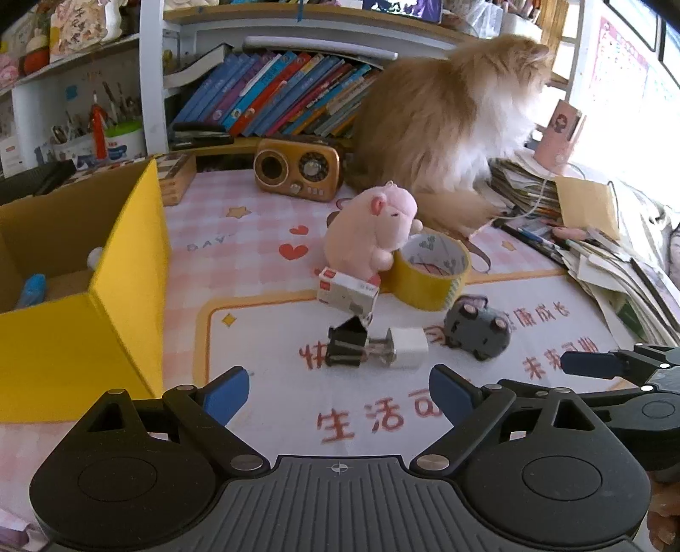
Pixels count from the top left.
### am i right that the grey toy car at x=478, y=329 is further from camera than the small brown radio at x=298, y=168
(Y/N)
N

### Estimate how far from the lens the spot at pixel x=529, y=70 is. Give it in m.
Around 0.312 meters

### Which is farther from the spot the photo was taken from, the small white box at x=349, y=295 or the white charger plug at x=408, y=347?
The small white box

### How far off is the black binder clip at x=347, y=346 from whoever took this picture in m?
Around 0.229 meters

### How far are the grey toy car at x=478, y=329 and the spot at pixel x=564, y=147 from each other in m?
Around 0.529 meters

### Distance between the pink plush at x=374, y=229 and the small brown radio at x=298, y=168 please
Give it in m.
Around 0.214 meters

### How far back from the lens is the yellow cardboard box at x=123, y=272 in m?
Around 0.164 meters

